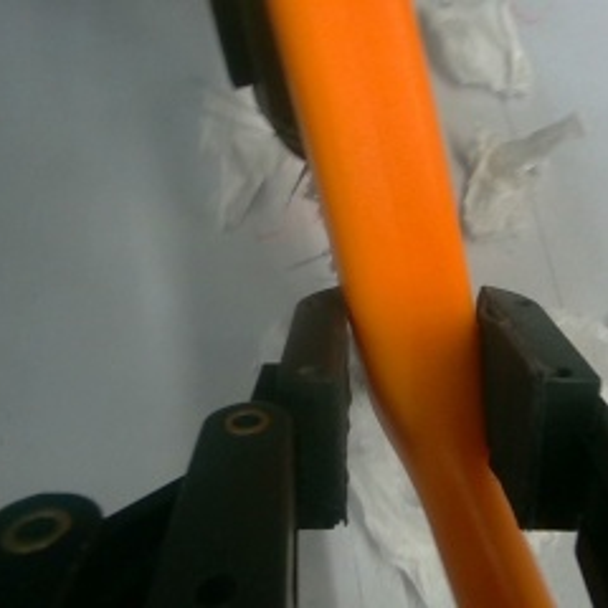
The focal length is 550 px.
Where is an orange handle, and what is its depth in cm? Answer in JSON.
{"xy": [348, 44], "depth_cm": 8.4}
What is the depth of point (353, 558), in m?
0.167
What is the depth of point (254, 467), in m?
0.062
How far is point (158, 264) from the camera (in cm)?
18.3
